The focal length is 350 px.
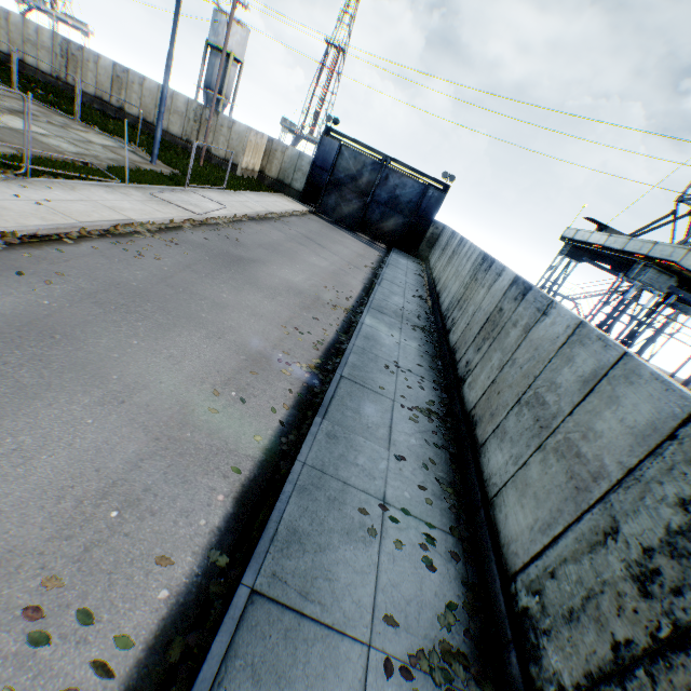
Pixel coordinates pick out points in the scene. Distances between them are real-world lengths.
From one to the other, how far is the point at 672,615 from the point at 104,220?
12932mm

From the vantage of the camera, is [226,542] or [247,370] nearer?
[226,542]

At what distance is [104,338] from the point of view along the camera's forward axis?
604 centimetres

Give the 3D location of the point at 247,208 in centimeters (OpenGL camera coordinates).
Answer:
(-532, 744, -1881)

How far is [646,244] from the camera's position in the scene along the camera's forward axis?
58.0ft

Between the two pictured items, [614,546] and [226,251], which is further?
[226,251]

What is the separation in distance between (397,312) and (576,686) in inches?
462

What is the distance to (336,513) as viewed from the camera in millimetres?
4719

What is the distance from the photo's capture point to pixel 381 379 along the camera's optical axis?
853 centimetres

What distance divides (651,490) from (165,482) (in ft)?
17.0

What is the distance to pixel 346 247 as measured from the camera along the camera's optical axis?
22.0 meters

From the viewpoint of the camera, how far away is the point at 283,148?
28.6 m

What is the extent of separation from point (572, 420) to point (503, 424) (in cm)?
159

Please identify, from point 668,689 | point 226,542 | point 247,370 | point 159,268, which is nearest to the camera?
point 668,689

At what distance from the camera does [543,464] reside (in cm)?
462

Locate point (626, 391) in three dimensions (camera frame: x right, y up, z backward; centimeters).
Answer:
(317, -52, -390)

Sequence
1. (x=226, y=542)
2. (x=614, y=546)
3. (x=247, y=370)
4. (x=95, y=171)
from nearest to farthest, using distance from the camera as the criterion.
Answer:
(x=614, y=546) < (x=226, y=542) < (x=247, y=370) < (x=95, y=171)

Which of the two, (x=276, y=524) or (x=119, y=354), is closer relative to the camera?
(x=276, y=524)

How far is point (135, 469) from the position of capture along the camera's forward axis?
430 cm

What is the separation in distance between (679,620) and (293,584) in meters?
3.30

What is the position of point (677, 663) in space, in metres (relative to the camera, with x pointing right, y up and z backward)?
(2.34, -2.24, -2.44)

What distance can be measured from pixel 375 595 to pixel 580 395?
359 cm

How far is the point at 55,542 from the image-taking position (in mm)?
3367
